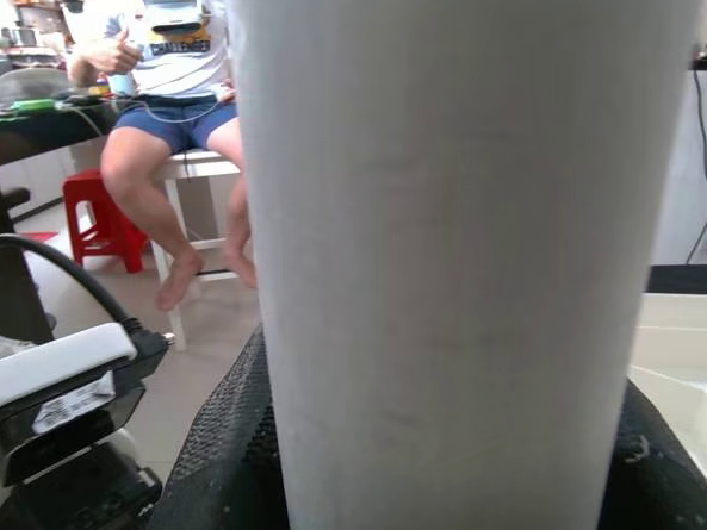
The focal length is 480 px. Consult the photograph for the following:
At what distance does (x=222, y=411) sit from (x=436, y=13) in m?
0.054

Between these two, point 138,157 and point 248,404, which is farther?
point 138,157

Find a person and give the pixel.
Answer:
[172, 81]

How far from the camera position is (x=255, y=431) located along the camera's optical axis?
62 mm

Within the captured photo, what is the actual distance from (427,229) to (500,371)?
0.019m

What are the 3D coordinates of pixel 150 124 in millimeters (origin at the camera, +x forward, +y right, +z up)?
(1009, -424, 295)

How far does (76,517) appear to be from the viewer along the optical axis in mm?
142

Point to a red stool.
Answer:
[97, 212]

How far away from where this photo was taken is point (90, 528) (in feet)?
0.463

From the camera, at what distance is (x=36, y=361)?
146 millimetres

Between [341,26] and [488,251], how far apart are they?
2.5 cm

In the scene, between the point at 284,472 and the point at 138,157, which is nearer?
the point at 284,472

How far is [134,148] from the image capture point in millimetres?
1000

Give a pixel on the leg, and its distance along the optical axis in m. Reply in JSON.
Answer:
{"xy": [460, 273], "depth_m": 0.048}

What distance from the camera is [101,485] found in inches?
5.60

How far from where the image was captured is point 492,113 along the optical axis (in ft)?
0.136

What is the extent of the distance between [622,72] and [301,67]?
0.029 metres

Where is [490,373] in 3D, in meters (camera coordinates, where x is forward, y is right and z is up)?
(0.053, 0.015, -0.012)

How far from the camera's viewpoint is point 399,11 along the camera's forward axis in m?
0.040

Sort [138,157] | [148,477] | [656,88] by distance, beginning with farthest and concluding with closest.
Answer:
[138,157] → [148,477] → [656,88]
